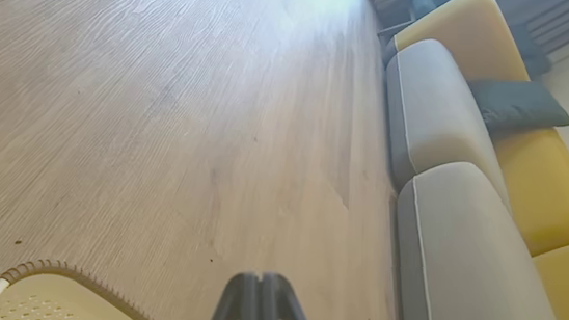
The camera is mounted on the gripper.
How far does the spot at pixel 301,134 lie from the point of view of this shot?
Answer: About 1.48m.
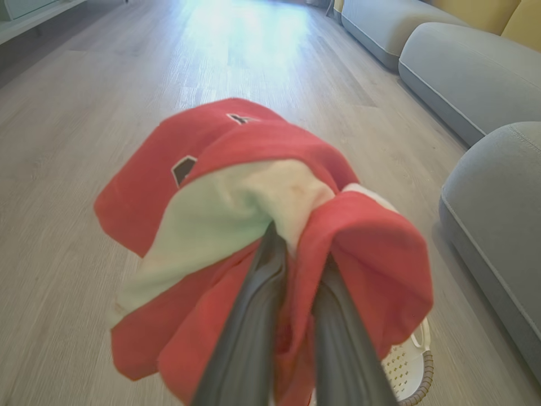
How far does the spot at pixel 201,16 lie from the point of view of this shot?
Answer: About 2.06m.
